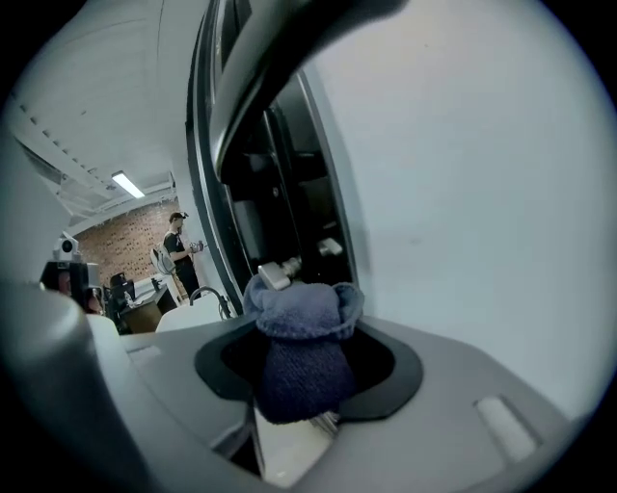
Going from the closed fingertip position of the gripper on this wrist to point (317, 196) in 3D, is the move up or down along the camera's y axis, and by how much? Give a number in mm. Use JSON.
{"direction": "up", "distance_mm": 81}

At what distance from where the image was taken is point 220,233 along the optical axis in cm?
14.7

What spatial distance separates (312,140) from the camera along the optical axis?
0.076 meters

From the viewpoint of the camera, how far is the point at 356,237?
0.287 ft

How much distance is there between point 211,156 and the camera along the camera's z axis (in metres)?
0.122

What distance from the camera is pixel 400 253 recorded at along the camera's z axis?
0.232 ft

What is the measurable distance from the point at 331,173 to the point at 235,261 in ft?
0.448

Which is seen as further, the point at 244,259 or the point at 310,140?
the point at 244,259

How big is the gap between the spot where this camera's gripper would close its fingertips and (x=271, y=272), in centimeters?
3.7

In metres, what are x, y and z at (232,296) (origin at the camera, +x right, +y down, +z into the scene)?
(-0.908, 0.638, 1.558)

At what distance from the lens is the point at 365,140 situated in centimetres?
6.2

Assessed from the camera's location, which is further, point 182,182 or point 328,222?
point 182,182

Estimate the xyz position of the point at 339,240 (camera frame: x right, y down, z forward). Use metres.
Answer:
(0.019, -0.001, 0.087)

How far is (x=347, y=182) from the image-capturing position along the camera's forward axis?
78 millimetres

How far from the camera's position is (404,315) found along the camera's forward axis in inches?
3.12

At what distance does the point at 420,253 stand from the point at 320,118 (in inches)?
3.72

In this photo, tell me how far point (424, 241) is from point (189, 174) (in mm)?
2974

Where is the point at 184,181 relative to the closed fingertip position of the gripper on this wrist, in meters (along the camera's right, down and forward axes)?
(-2.060, -1.072, 1.765)

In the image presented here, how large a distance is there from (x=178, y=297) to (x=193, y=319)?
2.322 m

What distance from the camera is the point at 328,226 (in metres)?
0.089

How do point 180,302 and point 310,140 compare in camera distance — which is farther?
point 180,302

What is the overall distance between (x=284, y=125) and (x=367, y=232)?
3.52 inches

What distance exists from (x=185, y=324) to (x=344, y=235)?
6.030 feet

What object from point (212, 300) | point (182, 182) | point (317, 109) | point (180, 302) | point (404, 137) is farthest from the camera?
point (180, 302)

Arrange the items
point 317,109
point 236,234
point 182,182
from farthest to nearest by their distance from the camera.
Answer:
point 182,182
point 236,234
point 317,109

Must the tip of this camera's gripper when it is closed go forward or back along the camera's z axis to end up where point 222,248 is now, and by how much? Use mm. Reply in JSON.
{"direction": "forward", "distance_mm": 46}

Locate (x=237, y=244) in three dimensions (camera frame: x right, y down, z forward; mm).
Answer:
(-77, 2, 147)
